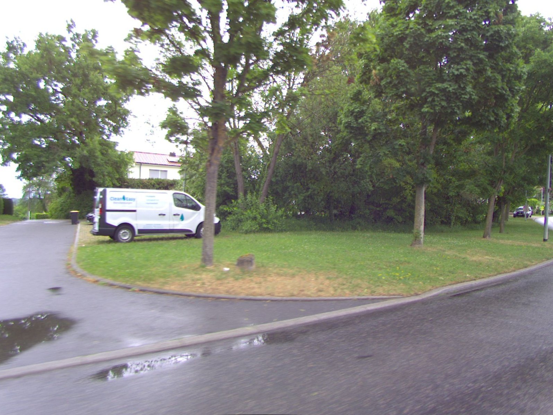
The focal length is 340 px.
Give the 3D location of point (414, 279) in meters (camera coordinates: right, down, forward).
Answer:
(2.82, 1.42, 7.06)

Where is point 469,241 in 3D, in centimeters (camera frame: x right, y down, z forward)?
(777, 132, 1407)

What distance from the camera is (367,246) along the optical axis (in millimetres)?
10887

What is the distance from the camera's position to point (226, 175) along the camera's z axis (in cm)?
1856

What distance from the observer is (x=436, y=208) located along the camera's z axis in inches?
966

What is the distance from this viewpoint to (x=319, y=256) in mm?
8985

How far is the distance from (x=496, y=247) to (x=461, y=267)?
213 inches

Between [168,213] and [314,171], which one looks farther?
[314,171]

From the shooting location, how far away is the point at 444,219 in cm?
2807

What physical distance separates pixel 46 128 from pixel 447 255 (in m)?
34.0

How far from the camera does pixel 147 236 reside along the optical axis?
525 inches

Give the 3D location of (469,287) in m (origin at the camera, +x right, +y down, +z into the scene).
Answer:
(3.85, 1.54, 6.94)

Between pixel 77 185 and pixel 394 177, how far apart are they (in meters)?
35.4

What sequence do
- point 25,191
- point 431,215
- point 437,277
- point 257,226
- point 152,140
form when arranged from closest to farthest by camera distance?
point 437,277, point 257,226, point 152,140, point 431,215, point 25,191

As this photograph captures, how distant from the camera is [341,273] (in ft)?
23.9

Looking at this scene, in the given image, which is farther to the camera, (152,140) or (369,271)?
(152,140)

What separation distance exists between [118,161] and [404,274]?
30.5 m

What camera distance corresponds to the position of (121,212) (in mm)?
12034

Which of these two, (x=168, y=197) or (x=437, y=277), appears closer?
(x=437, y=277)

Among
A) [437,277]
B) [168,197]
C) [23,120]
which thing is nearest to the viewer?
[437,277]

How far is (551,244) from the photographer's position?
14.9 m

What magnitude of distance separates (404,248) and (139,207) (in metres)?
9.32

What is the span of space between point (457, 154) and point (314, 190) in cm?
843
